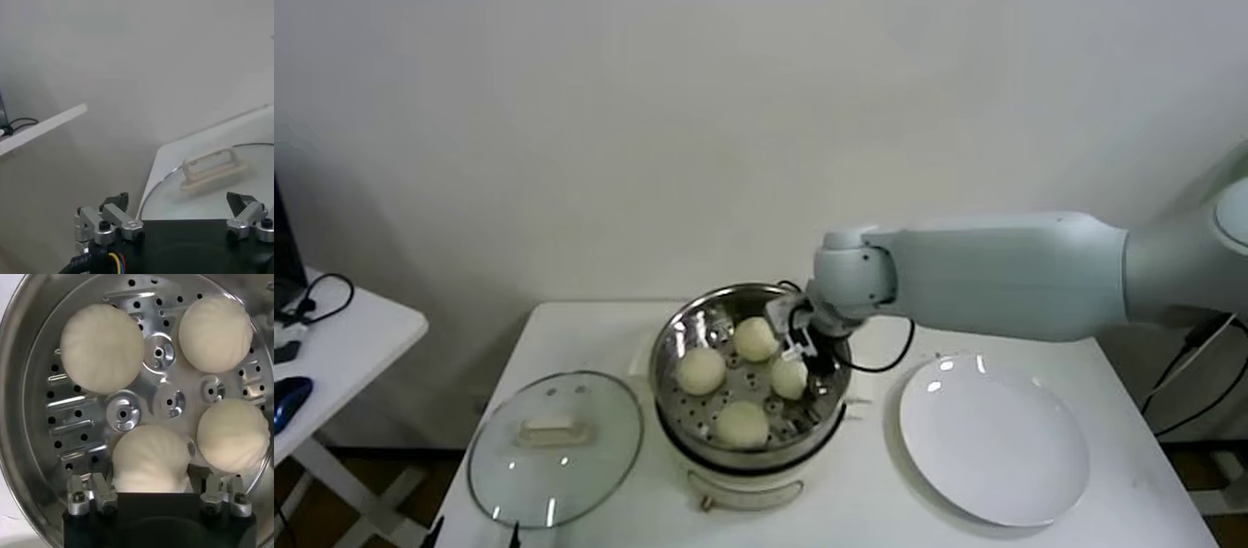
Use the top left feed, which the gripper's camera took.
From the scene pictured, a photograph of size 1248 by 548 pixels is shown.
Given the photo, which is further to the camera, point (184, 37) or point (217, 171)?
point (184, 37)

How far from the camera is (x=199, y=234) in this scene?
0.151m

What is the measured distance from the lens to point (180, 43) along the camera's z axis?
647 mm

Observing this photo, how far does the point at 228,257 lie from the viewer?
0.420 ft

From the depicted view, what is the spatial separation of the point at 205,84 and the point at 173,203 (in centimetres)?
38.1

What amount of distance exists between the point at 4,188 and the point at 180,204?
0.761 meters

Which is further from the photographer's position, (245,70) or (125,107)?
(125,107)

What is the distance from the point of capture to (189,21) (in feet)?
2.049

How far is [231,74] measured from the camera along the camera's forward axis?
2.113 ft

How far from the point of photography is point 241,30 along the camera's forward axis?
605 millimetres

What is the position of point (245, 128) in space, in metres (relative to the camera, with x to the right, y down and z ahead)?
(0.266, -0.021, 0.574)

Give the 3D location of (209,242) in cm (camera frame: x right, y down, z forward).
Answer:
(4.3, 6.3, 14.2)

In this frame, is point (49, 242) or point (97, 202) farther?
point (49, 242)

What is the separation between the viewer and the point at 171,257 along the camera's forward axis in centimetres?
13.4

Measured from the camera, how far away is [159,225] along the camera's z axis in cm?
16.7

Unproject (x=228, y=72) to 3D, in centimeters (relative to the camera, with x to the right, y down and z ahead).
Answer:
(24.8, -17.4, 64.5)

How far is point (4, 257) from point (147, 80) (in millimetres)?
944

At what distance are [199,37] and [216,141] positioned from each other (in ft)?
0.915

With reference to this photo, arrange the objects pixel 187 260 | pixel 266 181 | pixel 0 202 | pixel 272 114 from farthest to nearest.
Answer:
pixel 0 202
pixel 272 114
pixel 266 181
pixel 187 260

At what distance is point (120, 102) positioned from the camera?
2.418 ft

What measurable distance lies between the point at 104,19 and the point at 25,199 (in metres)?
0.679

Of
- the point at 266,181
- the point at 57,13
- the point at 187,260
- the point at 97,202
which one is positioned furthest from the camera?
the point at 97,202

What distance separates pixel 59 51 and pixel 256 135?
1.890 ft
